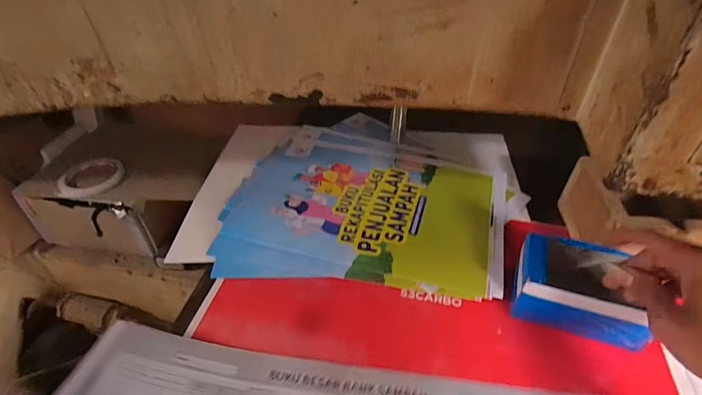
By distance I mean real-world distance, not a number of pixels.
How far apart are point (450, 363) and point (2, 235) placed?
2.615 feet

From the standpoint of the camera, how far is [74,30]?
381 millimetres

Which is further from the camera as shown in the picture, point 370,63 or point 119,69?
point 119,69

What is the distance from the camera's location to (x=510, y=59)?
321mm

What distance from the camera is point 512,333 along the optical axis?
383mm

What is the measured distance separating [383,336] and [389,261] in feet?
0.265

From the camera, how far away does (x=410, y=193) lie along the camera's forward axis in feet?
1.721

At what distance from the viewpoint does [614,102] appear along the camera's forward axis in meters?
0.278

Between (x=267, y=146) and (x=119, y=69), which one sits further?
(x=267, y=146)

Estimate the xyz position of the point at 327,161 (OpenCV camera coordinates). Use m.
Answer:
(-0.036, -0.053, 0.579)

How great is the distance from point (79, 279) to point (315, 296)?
60.5cm

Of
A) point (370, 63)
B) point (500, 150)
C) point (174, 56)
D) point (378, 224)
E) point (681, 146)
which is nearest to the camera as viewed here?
point (681, 146)

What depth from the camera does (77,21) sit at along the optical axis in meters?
0.374

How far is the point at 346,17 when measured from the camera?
1.062 ft

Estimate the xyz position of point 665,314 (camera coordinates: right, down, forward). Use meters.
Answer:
(0.212, 0.079, 0.262)

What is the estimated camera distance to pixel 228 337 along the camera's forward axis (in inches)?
15.17

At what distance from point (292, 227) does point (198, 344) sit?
0.161m

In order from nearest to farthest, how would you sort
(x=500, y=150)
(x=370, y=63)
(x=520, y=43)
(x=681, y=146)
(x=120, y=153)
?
(x=681, y=146) → (x=520, y=43) → (x=370, y=63) → (x=500, y=150) → (x=120, y=153)

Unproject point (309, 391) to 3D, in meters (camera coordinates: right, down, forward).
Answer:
(-0.037, 0.172, 0.345)

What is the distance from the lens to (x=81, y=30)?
0.380 metres

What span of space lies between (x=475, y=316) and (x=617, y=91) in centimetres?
23.9

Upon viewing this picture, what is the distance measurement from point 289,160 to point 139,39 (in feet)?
0.833

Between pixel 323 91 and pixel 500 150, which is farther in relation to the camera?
pixel 500 150
